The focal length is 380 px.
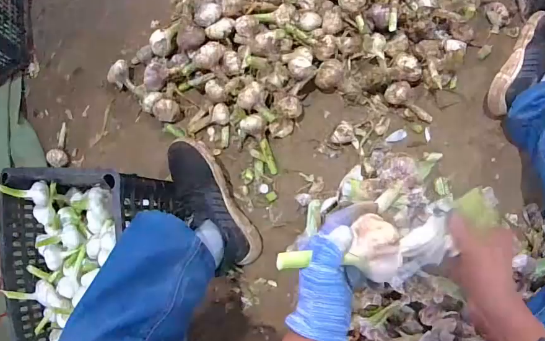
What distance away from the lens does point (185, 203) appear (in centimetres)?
66.7

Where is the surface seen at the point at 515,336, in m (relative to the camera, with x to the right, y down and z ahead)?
(0.238, 0.179, 0.305)

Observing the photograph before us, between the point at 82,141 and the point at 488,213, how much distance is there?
0.832m

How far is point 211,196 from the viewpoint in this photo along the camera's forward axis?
2.241 feet

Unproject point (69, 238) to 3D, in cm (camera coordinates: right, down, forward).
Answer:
(-39.7, 13.8, 65.8)

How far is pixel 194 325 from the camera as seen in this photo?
0.738 metres

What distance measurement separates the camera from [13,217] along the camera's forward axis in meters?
0.609

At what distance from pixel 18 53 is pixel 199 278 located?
2.608 ft

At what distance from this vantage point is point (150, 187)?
65.8cm

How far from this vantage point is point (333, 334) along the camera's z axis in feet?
1.103

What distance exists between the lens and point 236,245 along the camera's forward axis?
2.187 feet

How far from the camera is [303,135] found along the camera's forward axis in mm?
722

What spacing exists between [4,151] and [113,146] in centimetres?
33.6

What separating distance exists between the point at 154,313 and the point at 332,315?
22.8 centimetres

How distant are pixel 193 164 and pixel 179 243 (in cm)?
18.3

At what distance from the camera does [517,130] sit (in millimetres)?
590

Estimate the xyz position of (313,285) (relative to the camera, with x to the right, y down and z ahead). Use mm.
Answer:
(35, 103, 330)
